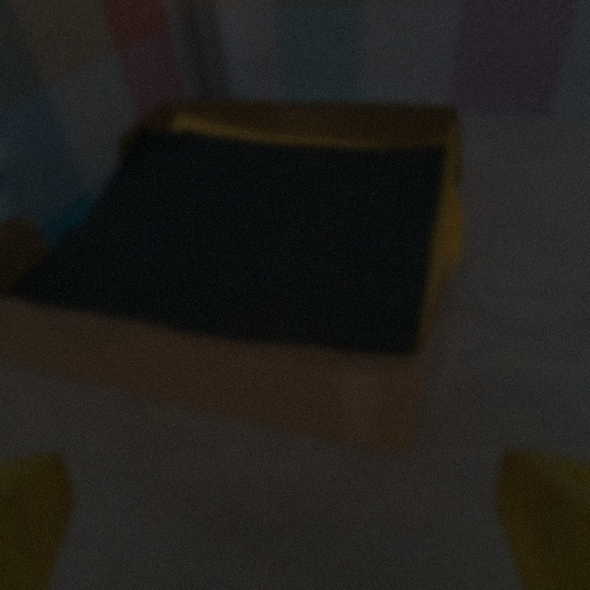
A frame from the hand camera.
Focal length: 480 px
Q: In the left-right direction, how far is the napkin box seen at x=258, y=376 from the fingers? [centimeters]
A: Left 0.7 centimetres
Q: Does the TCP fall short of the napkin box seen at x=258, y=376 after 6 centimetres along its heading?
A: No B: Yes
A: B
